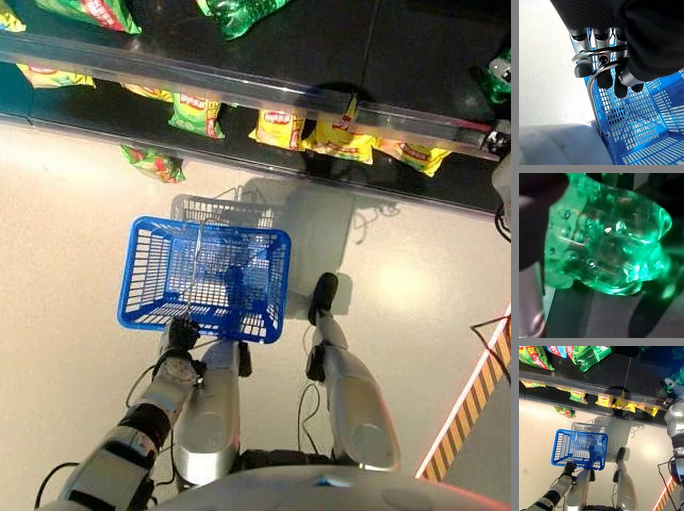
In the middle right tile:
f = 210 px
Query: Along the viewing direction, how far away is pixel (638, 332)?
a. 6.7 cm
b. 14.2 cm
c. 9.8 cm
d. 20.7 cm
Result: b. 14.2 cm
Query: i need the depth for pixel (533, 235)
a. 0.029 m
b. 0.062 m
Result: b. 0.062 m
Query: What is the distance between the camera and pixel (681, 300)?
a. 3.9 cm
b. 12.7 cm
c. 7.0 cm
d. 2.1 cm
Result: b. 12.7 cm
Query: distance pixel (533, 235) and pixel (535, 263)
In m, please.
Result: 0.012 m
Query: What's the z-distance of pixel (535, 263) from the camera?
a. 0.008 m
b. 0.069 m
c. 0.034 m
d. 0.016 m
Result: b. 0.069 m
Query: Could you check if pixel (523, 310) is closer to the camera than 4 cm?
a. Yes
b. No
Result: b. No
